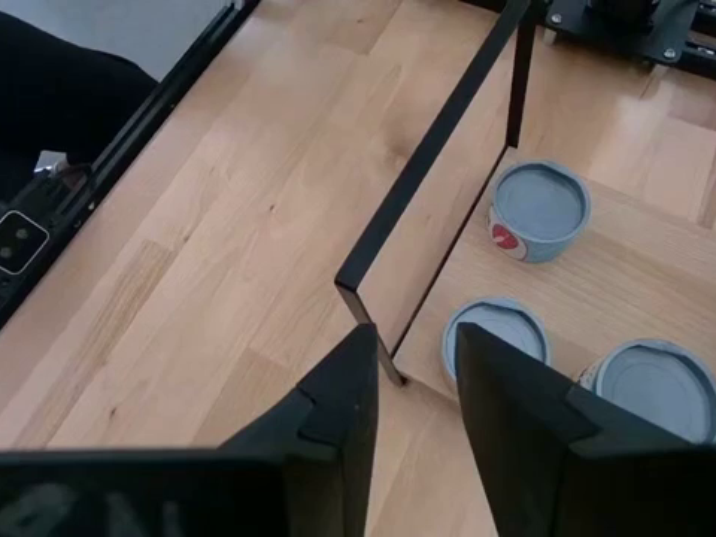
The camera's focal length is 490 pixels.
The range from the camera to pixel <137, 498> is 0.03 m.
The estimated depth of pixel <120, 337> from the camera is 0.38 m.
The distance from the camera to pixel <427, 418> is 0.34 m.
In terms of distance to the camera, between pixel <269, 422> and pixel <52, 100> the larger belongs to pixel <52, 100>.
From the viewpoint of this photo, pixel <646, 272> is 0.33 m away.
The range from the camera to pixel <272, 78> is 0.47 m.
